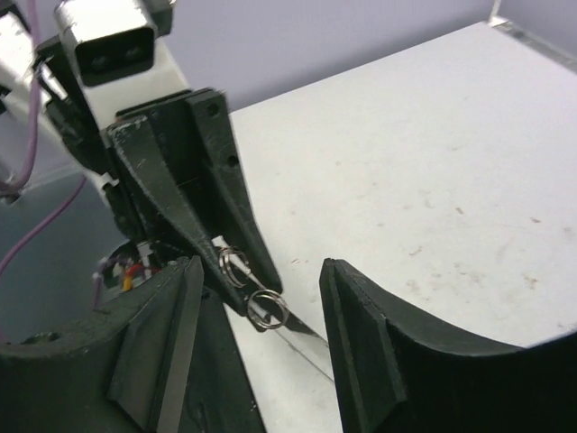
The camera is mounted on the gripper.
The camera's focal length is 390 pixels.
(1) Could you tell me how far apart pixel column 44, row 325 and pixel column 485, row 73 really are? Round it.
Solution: I get 84 cm.
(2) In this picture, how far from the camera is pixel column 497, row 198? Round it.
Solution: It's roughly 56 cm from the lens.
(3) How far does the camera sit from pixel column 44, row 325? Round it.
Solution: About 51 cm from the camera.
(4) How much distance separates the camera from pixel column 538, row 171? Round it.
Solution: Pixel column 538, row 171 sits about 58 cm away.
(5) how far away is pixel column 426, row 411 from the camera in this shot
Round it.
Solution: Maybe 6 cm.
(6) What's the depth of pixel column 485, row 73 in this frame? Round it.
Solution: Maybe 74 cm.
